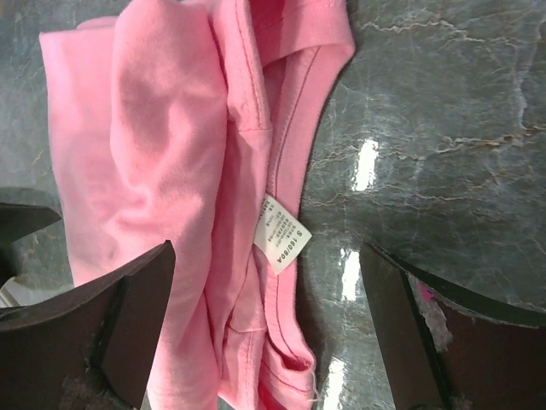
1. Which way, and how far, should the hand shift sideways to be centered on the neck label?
0.8 cm to the right
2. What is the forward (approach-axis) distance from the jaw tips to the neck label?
Around 2.1 cm
